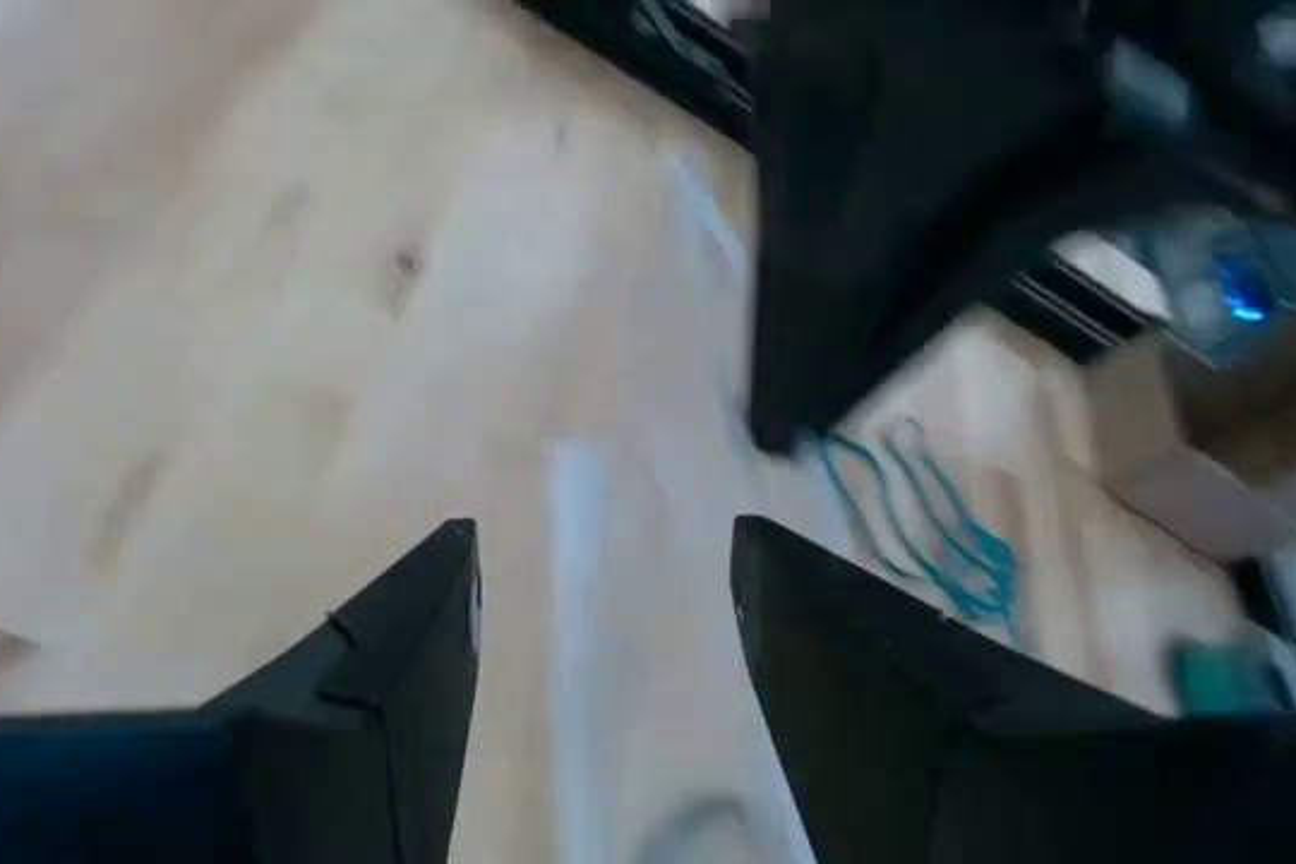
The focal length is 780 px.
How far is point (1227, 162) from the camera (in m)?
0.12
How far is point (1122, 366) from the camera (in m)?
0.51
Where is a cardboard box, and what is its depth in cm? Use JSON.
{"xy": [1160, 454], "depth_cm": 45.1}
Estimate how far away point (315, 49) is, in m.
0.34
